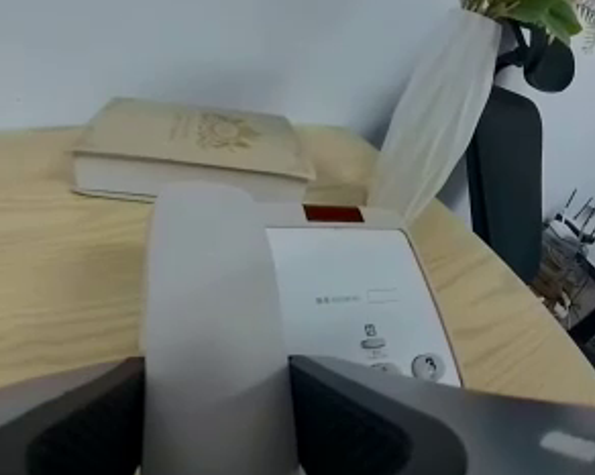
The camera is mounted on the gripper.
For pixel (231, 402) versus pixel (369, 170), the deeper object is pixel (369, 170).
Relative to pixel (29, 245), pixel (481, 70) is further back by 5cm.
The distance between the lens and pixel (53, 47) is 24cm.
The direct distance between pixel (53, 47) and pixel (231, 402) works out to 40cm.
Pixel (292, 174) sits 27cm from the camera.
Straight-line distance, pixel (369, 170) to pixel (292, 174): 20cm.
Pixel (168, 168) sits 24cm from the camera.
